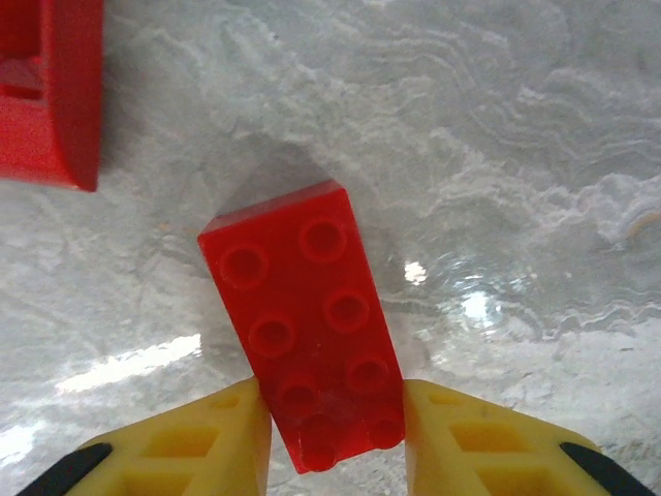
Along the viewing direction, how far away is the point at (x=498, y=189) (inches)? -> 4.1 in
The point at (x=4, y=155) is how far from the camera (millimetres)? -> 72 mm
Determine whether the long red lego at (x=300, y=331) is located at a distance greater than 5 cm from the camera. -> Yes
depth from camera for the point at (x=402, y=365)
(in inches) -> 4.5 in
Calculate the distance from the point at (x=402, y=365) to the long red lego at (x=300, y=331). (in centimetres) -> 4.3 cm
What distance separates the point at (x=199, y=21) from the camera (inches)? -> 3.4 in
